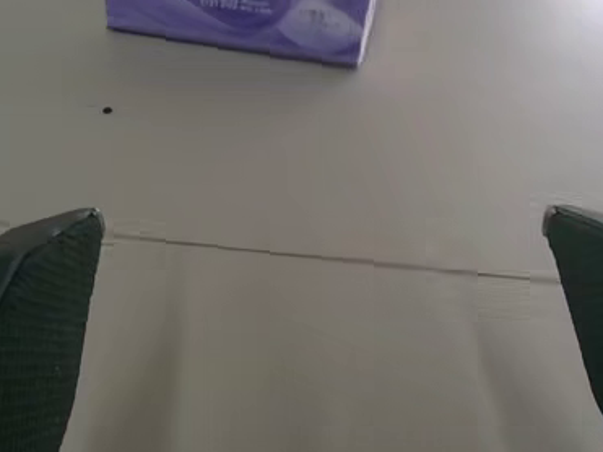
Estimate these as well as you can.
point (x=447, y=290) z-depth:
172 millimeters
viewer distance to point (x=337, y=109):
267 millimeters
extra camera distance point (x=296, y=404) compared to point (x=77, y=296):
47 millimeters
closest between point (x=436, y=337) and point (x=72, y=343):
Point (x=72, y=343)
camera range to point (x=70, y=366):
89 millimeters
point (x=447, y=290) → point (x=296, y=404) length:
55 millimeters
